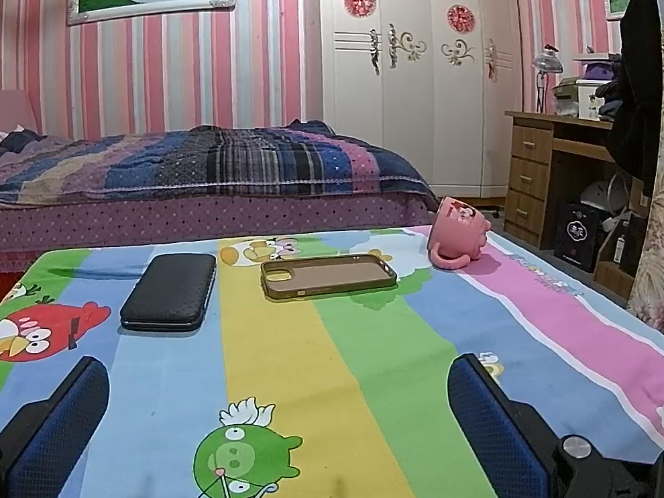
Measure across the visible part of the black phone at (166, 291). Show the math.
True span ≈ 8.4 cm
Opposite edges: (131, 291), (210, 293)
Apparent span = √((210 − 131)² + (293 − 291)²) = 79 px
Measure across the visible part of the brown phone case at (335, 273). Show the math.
True span ≈ 15.7 cm
Opposite edges: (261, 282), (391, 267)
Apparent span = √((391 − 261)² + (282 − 267)²) = 131 px
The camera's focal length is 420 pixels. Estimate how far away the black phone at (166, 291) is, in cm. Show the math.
Depth = focal length × true span ÷ apparent span = 420 × 8.4 ÷ 79 = 44.7 cm
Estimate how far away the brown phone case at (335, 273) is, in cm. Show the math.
Depth = focal length × true span ÷ apparent span = 420 × 15.7 ÷ 131 = 50.3 cm
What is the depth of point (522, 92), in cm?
260.9
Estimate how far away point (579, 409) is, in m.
0.232
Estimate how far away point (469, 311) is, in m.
0.393
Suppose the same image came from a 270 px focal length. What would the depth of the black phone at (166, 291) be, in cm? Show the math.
Depth = focal length × true span ÷ apparent span = 270 × 8.4 ÷ 79 = 28.7 cm
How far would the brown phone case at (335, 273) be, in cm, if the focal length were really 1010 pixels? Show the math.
Depth = focal length × true span ÷ apparent span = 1010 × 15.7 ÷ 131 = 121.0 cm
